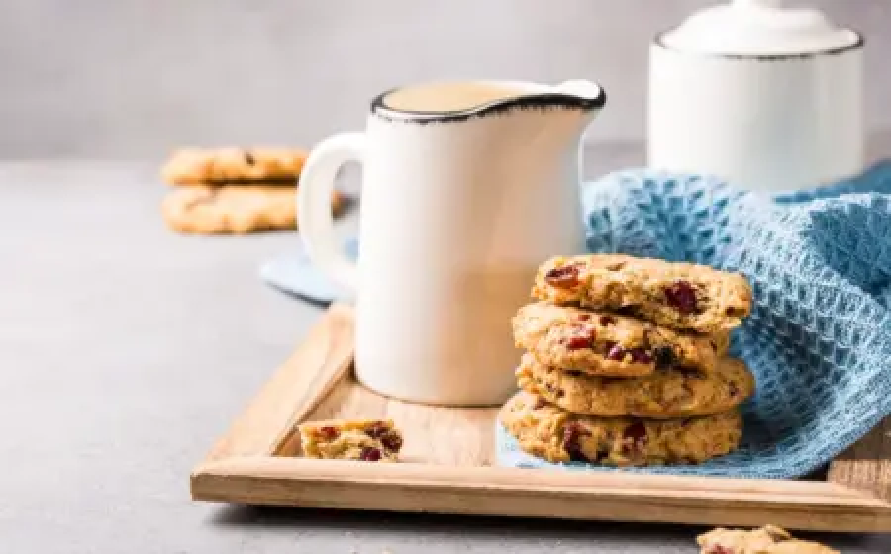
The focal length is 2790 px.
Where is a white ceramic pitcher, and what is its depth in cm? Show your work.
Pixel: (452, 228)
Opposite edges: (389, 394), (503, 82)
Apparent span = sqrt((503 - 389)^2 + (394 - 82)^2) = 332 px
True span ≈ 11.6 cm
Distance = focal length * true span / apparent span = 2790 * 11.6 / 332 = 97.5 cm
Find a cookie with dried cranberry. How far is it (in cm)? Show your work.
Pixel: (616, 436)
Opposite edges: (501, 424), (737, 444)
Apparent span = sqrt((737 - 501)^2 + (444 - 424)^2) = 237 px
True span ≈ 7.6 cm
Distance = focal length * true span / apparent span = 2790 * 7.6 / 237 = 89.5 cm
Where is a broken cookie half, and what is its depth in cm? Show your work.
Pixel: (351, 440)
Opposite edges: (301, 438), (400, 442)
Apparent span = sqrt((400 - 301)^2 + (442 - 438)^2) = 99 px
True span ≈ 3.2 cm
Distance = focal length * true span / apparent span = 2790 * 3.2 / 99 = 90.2 cm
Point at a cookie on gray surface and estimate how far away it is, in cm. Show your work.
Pixel: (232, 208)
Opposite edges: (163, 210), (341, 202)
Apparent span = sqrt((341 - 163)^2 + (210 - 202)^2) = 178 px
True span ≈ 8.0 cm
Distance = focal length * true span / apparent span = 2790 * 8.0 / 178 = 125.4 cm
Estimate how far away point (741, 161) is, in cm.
113.9
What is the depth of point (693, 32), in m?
1.155
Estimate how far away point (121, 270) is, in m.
1.187
